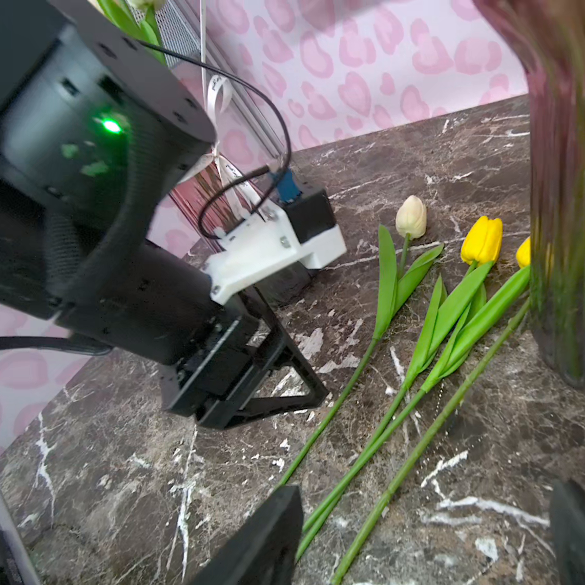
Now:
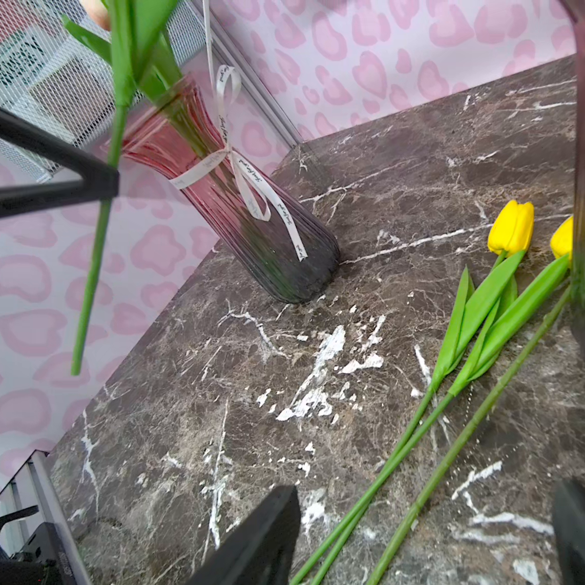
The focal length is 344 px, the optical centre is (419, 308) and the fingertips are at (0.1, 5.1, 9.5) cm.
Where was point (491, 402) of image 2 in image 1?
[459, 398]
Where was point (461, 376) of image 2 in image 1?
[432, 374]
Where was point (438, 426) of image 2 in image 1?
[410, 421]
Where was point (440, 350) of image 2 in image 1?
[414, 351]
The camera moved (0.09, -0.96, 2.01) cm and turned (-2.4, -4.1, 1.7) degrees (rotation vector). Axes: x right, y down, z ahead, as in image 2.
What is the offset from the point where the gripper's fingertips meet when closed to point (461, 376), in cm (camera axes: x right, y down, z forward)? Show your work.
Same point in image 1: (432, 374)
Lens distortion: small
With the camera's turn undone = (432, 374) rotated by (2.4, 4.1, -1.7) degrees = (458, 359)
Shift in y = 359 - 376 = -17 px
Pixels from centre = 359 - 308 = 51 px
Depth = (focal length · move down - pixels from centre · move ahead) / shift = (344 · (-0.96) - 51 · 2.01) / (-17) = (-330.24 - 102.51) / (-17) = -432.75 / (-17) = 25.5 cm
Right of the camera ≈ 3.1 cm
Down from the camera ≈ 4.7 cm
From the fingertips = (right, down, depth) - fingertips = (3.1, 4.7, 25.5) - (0.1, 5.1, 9.5) = (3.0, -0.4, 16.0) cm
Would closing now pinch that exact spot? no
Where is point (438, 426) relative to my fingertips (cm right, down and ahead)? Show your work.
Same point in image 1: (410, 421)
Lens distortion: small
With the camera's turn undone = (410, 421) rotated by (2.4, 4.1, -1.7) degrees = (438, 405)
Shift in y = 405 - 426 = -21 px
Pixels from centre = 405 - 308 = 97 px
Depth = (focal length · move down - pixels from centre · move ahead) / shift = (344 · (-0.96) - 97 · 2.01) / (-21) = (-330.24 - 194.97) / (-21) = -525.21 / (-21) = 25.0 cm
Right of the camera ≈ 1.4 cm
Down from the camera ≈ 8.0 cm
From the fingertips = (right, down, depth) - fingertips = (1.4, 8.0, 25.0) - (0.1, 5.1, 9.5) = (1.3, 2.9, 15.5) cm
Would closing now pinch that exact spot? no
